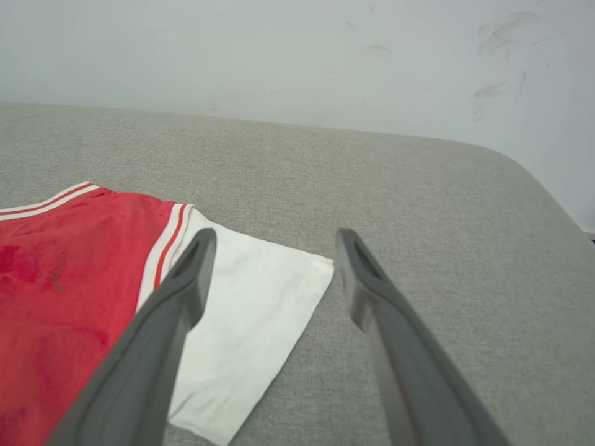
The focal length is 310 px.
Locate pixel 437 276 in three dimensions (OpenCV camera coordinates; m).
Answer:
(0.107, 0.041, 0.241)

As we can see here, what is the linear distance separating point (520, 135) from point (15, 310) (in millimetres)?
757

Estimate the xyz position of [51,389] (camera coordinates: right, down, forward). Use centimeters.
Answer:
(-12.4, 8.5, 14.0)

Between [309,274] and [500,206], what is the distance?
0.233 m

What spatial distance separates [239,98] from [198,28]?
0.125 m

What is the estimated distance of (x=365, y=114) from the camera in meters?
0.557

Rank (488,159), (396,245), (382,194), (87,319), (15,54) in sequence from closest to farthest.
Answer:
1. (87,319)
2. (396,245)
3. (382,194)
4. (488,159)
5. (15,54)

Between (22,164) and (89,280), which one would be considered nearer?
(89,280)

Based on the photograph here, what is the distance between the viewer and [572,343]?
0.223 metres

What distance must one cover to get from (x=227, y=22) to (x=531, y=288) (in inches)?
19.92

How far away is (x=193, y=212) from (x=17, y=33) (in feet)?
1.727

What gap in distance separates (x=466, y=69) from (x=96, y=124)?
1.834 feet

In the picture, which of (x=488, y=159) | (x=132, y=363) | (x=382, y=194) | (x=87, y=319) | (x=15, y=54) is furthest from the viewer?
(x=15, y=54)

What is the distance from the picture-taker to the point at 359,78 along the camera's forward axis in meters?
0.514

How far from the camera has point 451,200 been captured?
1.037ft

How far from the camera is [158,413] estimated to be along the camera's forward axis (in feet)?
0.198

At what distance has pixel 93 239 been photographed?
0.681 feet

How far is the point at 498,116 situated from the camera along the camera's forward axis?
1.843 ft

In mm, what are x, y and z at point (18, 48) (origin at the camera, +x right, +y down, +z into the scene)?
(-475, -299, 455)

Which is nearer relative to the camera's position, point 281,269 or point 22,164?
point 281,269

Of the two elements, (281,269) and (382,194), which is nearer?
(281,269)

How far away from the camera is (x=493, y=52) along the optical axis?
0.488 m

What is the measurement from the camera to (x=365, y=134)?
419 mm
